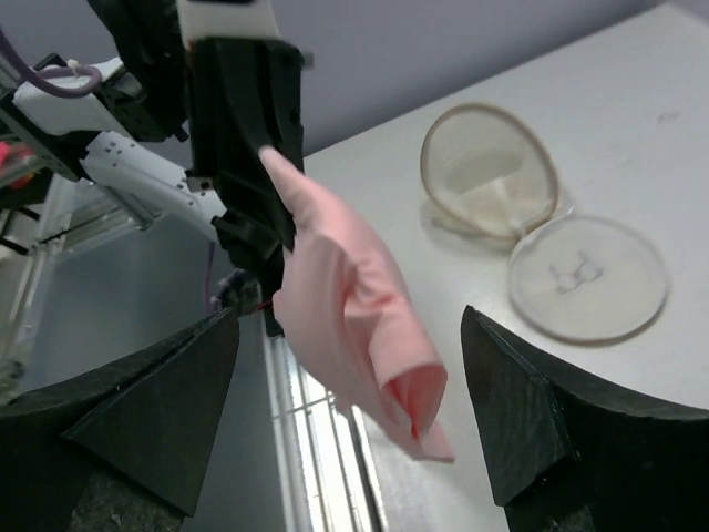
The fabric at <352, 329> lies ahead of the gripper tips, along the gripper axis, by 0.020m.
